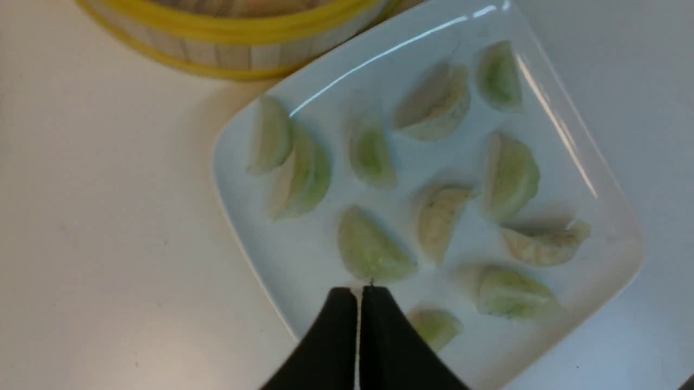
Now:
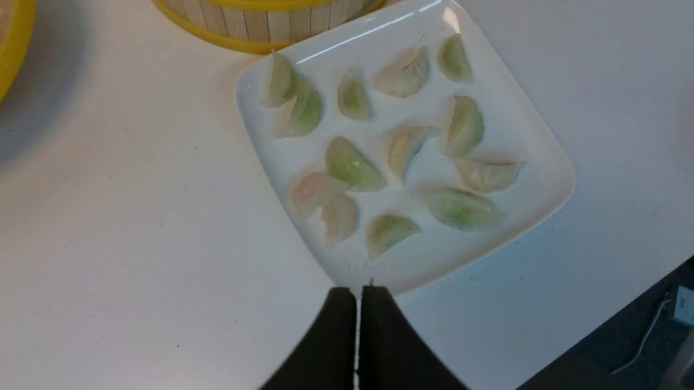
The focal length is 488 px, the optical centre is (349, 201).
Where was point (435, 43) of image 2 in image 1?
[475, 54]
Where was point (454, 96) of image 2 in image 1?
[499, 134]
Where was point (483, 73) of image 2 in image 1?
[536, 99]
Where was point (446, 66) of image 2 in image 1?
[489, 91]
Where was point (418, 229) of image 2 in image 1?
[460, 328]
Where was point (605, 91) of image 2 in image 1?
[679, 111]
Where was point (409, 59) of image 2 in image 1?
[442, 84]
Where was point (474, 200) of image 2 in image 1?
[531, 293]
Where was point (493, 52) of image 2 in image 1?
[552, 71]
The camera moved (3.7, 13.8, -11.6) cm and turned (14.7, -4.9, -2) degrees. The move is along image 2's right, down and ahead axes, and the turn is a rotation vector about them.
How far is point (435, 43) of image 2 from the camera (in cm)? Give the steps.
Same point in image 1: (475, 54)
Lens distortion: small
With the camera's turn undone = (475, 54) rotated by (-14.7, 4.9, 2) degrees = (517, 186)
Shift in y = 186 − 43 = 143 px
Pixels from centre = 186 − 201 = -15 px
Depth = (focal length × move down − pixels from centre × move ahead) / shift = (488 × 13.8 − (-15) × (-11.6)) / 143 = (6734.4 − 174) / 143 = 6560.4 / 143 = 45.9 cm
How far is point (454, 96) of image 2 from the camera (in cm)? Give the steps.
Same point in image 1: (499, 134)
Lens distortion: small
With the camera's turn undone = (499, 134) rotated by (-14.7, 4.9, 2) degrees = (546, 266)
Shift in y = 266 − 96 = 170 px
Pixels from centre = 266 − 201 = 65 px
Depth = (focal length × move down − pixels from centre × move ahead) / shift = (488 × 13.8 − 65 × (-11.6)) / 170 = (6734.4 − (-754)) / 170 = 7488.4 / 170 = 44.0 cm
